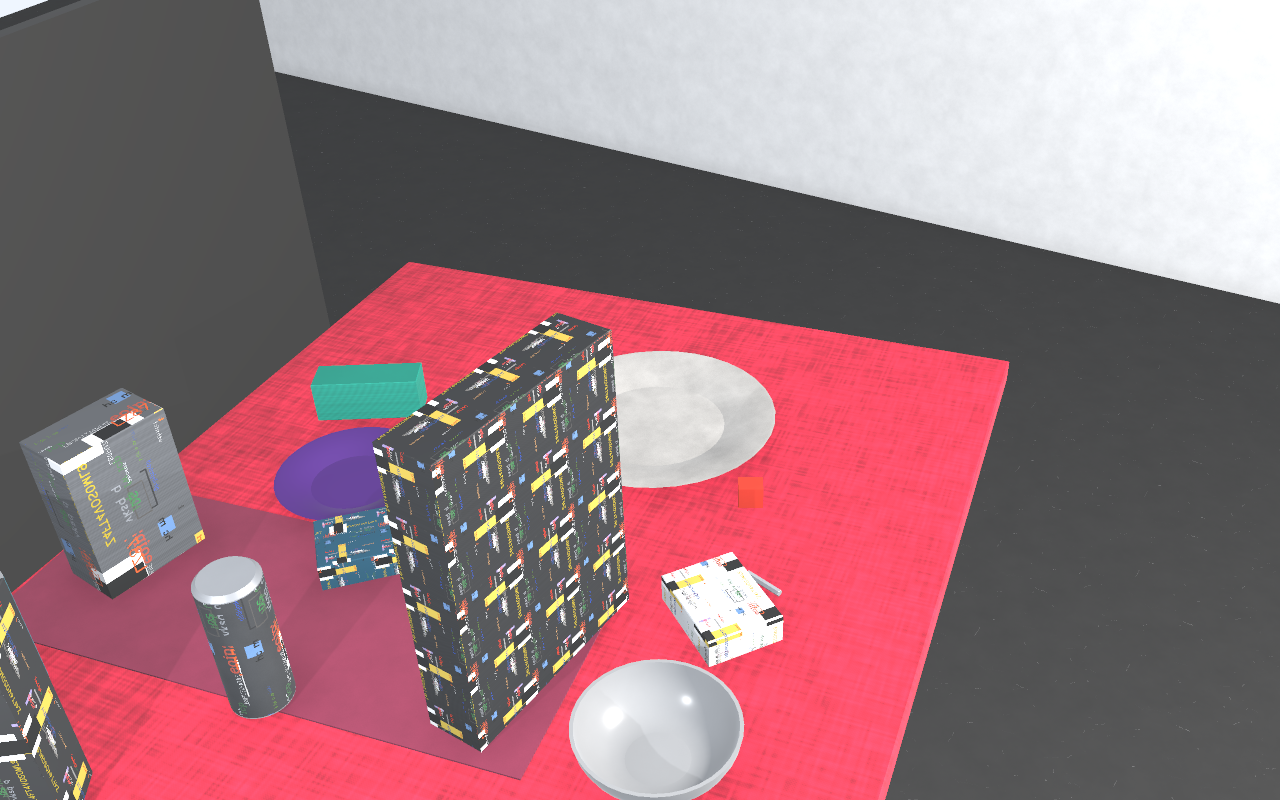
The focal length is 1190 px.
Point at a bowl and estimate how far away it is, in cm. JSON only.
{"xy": [656, 730], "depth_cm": 93.1}
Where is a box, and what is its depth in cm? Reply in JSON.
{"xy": [354, 548], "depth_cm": 108.7}
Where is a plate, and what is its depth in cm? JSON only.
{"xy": [332, 475], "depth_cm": 122.2}
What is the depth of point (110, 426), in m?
1.046
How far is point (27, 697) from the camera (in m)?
0.827
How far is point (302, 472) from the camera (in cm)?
121.8
